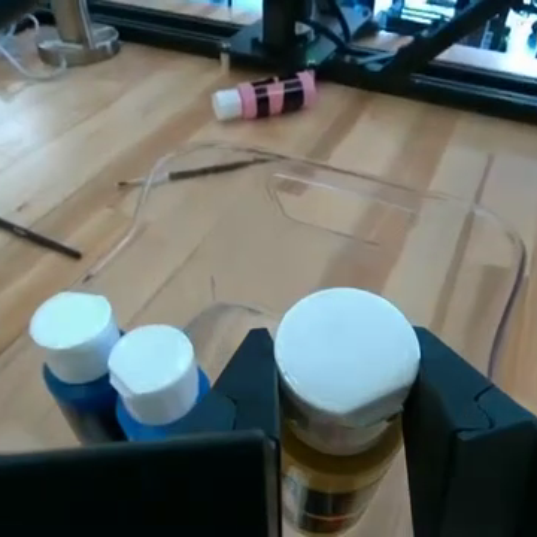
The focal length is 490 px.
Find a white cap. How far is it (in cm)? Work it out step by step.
Position in the image: (154, 370)
Edge pixels: (153, 325), (153, 424)
Apparent size = 424 - 325 = 99 px
True size: about 3.2 cm
Distance = focal length * true size / apparent size = 490 * 3.2 / 99 = 15.8 cm
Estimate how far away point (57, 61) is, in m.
0.57
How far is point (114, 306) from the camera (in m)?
0.31
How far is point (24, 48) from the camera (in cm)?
60.2
